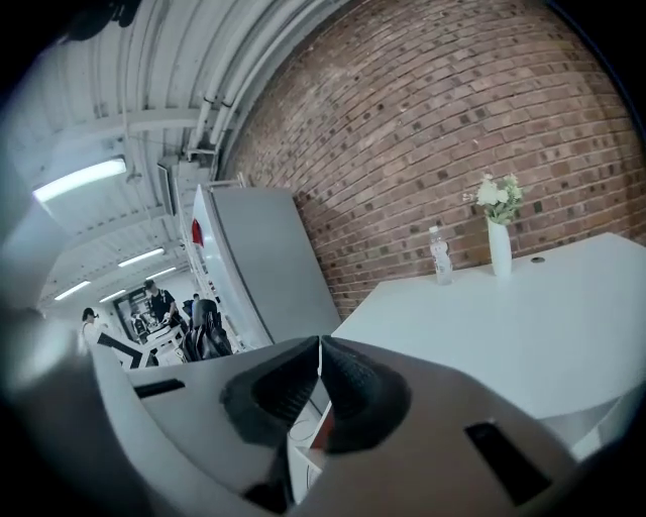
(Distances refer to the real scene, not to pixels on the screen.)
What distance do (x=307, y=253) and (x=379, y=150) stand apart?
67.3cm

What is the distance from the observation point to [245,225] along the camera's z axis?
2.212 feet

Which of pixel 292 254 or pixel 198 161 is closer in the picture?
pixel 292 254

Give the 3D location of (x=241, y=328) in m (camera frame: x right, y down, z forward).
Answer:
(-0.453, 0.374, 0.757)

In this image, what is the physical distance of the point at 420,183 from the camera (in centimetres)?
53.9

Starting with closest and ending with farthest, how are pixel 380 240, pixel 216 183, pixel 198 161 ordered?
1. pixel 380 240
2. pixel 216 183
3. pixel 198 161

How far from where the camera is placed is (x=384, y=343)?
37.0 cm

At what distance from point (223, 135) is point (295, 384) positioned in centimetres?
189.5

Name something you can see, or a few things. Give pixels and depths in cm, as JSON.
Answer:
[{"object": "umbrella", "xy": [207, 339], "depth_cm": 16.0}]

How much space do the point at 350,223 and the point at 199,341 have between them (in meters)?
0.80

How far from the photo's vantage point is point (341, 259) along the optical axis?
92.9cm

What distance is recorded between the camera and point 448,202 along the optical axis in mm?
493

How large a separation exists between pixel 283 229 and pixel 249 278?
0.34 m

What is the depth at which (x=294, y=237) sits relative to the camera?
0.88 meters

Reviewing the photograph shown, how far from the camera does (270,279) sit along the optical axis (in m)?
0.71

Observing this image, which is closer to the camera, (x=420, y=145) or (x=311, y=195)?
(x=420, y=145)

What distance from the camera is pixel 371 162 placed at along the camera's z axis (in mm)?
630

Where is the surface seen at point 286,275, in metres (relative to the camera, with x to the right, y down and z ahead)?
(-0.192, 0.070, 0.786)
